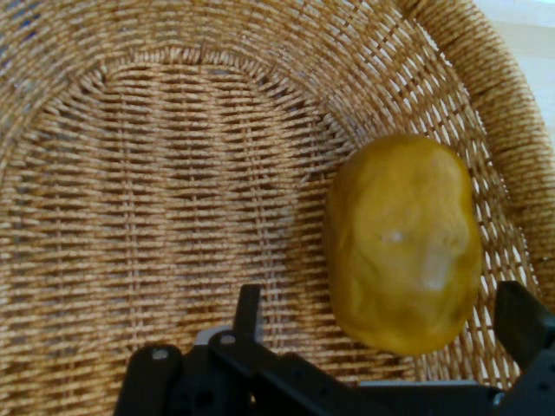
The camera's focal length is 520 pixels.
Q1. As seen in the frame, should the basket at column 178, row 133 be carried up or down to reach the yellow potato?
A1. down

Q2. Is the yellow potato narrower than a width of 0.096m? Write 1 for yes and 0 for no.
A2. 1

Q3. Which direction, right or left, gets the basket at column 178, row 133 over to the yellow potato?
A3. right

